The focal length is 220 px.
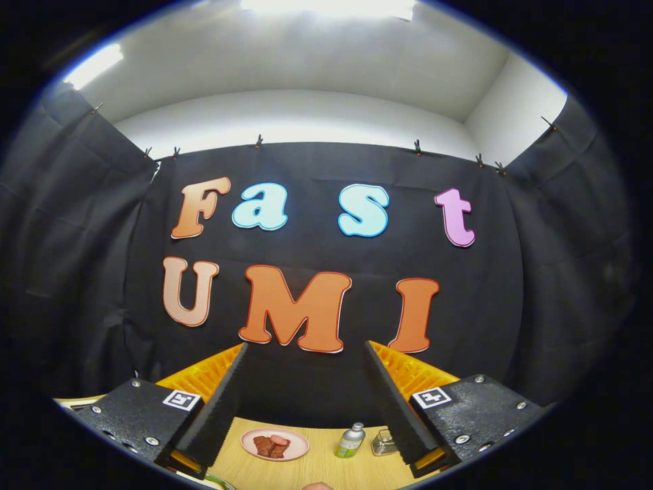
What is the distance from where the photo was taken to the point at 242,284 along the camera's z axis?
0.742 metres

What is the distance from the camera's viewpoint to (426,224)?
31.68 inches

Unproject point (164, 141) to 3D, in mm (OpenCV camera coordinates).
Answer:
(-1570, -1211, 1543)

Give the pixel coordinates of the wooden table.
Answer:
(316, 469)

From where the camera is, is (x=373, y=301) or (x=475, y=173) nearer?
(x=373, y=301)

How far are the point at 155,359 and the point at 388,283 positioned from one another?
112.2 centimetres

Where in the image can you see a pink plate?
[274,444]

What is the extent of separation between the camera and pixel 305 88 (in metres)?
1.951

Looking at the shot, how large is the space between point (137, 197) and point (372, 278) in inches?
51.13

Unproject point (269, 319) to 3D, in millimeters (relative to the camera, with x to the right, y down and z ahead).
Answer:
(-189, 284, 687)

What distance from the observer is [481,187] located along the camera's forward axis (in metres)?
0.898

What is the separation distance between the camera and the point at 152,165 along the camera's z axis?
39.46 inches

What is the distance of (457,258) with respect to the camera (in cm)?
75.5

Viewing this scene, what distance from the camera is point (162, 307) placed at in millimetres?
743

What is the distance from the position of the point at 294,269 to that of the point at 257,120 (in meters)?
1.808

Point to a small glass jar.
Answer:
[383, 443]

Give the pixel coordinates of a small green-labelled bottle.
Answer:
(349, 441)

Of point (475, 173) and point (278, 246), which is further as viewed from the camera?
point (475, 173)

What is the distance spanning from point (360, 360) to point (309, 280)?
0.356 metres

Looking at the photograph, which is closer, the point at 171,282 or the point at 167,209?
the point at 171,282

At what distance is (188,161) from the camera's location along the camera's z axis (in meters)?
1.010
